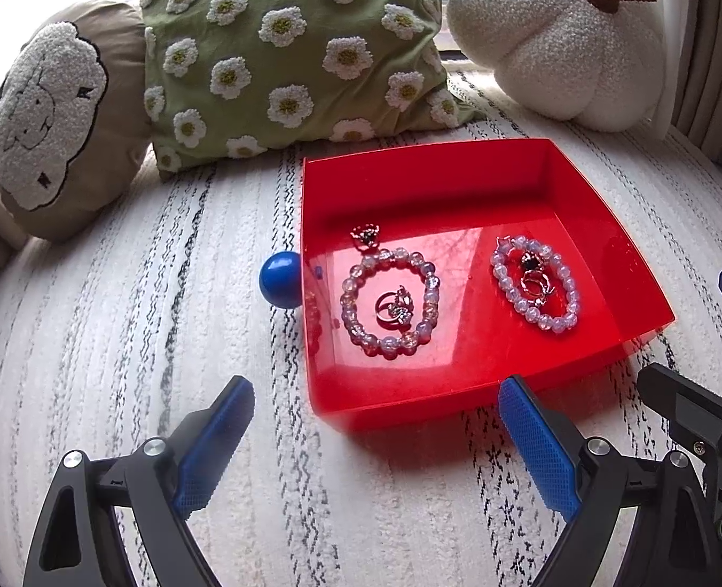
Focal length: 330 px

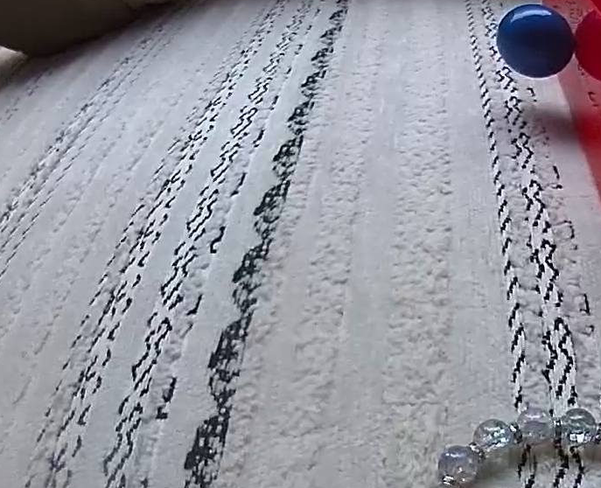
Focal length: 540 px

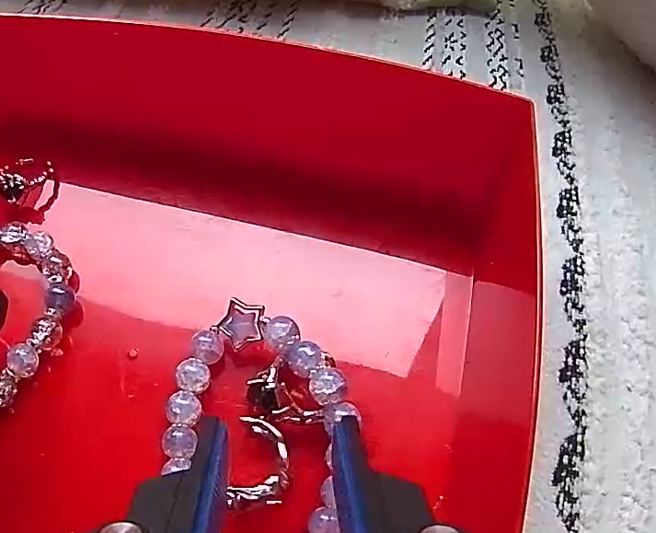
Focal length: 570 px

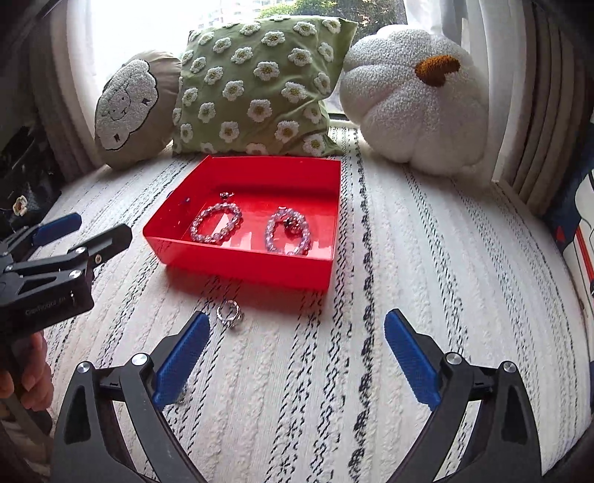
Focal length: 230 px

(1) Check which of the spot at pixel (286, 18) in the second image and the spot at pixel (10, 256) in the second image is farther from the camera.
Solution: Probably the spot at pixel (286, 18) in the second image.
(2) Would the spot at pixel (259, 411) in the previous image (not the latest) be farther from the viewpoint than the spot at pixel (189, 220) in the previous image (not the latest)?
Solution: No.
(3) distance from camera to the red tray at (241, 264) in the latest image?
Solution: The camera is 0.206 meters from the red tray at (241, 264) in the latest image.
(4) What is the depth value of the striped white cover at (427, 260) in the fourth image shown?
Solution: I'd say 0.242 meters.
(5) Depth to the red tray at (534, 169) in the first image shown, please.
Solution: Its depth is about 0.240 meters.
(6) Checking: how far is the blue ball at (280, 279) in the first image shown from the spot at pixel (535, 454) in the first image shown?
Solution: roughly 0.152 meters
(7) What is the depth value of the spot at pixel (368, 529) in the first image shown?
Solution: Estimated at 0.141 meters.
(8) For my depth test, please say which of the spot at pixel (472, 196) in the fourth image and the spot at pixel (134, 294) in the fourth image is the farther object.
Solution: The spot at pixel (472, 196) in the fourth image, it's more distant.
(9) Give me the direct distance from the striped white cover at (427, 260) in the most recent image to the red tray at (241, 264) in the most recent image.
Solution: My estimate is 0.210 meters.
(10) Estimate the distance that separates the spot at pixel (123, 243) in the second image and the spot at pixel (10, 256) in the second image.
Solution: Approximately 0.071 meters.
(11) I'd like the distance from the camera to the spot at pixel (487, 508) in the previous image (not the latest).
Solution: Its depth is about 0.118 meters.
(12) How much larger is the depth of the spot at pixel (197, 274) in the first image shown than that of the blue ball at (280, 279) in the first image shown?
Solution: 0.072 meters.
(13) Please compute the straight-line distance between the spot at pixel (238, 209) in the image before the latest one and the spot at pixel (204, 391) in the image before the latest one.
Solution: 0.067 meters
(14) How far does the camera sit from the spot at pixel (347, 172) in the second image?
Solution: The spot at pixel (347, 172) in the second image sits about 0.217 meters away.
